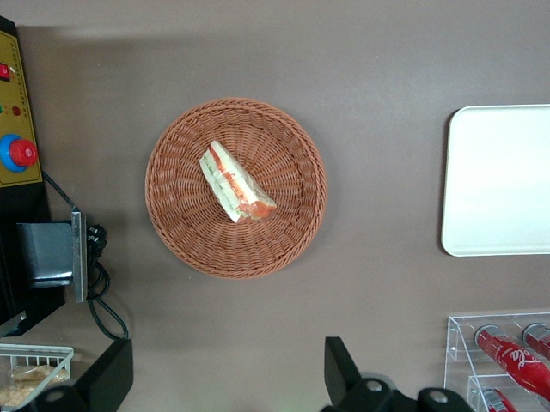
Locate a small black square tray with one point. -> No small black square tray visible
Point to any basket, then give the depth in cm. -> [181, 227], 58 cm
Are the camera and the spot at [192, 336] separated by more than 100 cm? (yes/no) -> No
